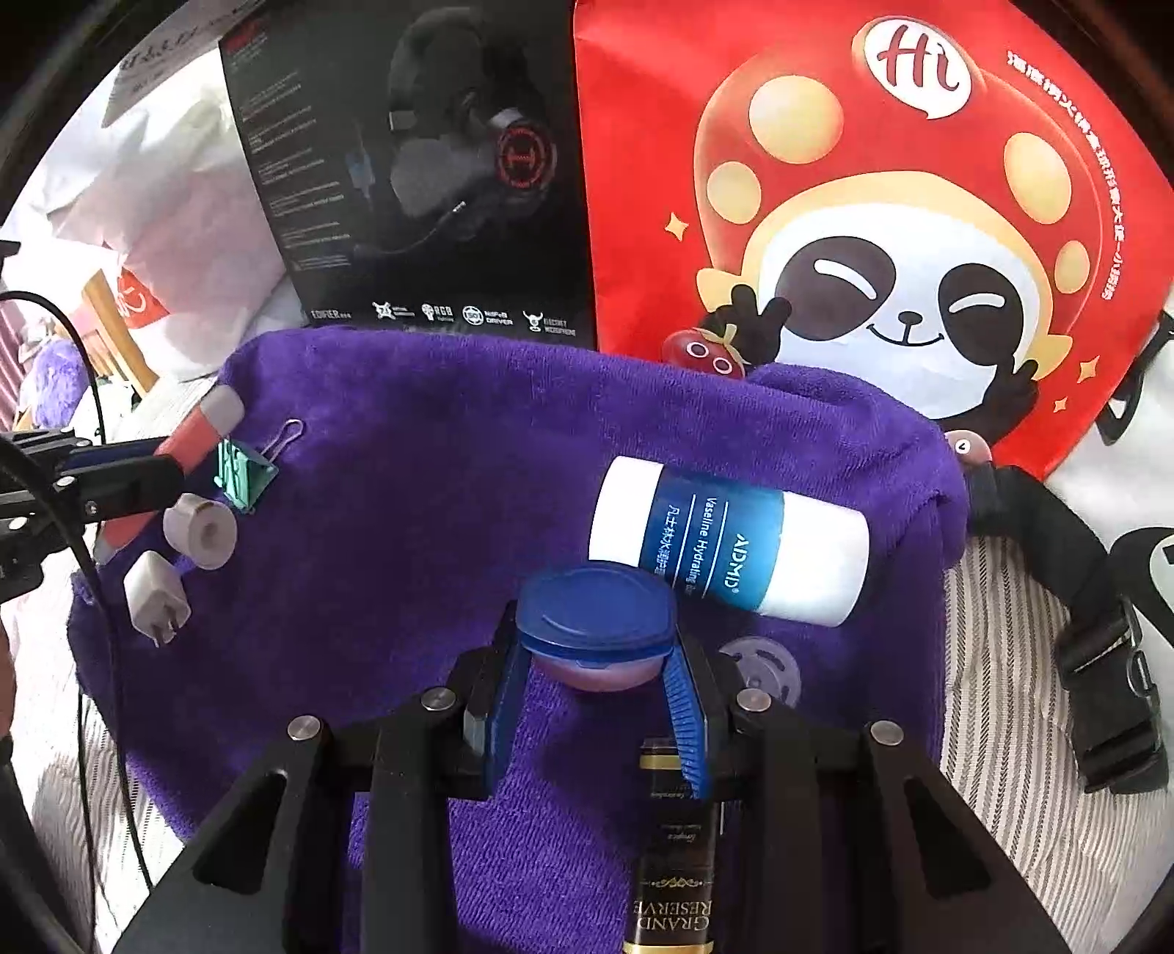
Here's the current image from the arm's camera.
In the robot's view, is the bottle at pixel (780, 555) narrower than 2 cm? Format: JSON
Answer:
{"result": false}
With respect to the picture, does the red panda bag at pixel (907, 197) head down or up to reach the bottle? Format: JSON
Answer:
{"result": "down"}
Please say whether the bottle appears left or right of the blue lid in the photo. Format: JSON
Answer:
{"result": "right"}
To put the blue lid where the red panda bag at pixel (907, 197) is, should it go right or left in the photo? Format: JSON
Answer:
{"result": "right"}
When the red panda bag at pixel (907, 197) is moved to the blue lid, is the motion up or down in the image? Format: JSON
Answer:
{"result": "down"}
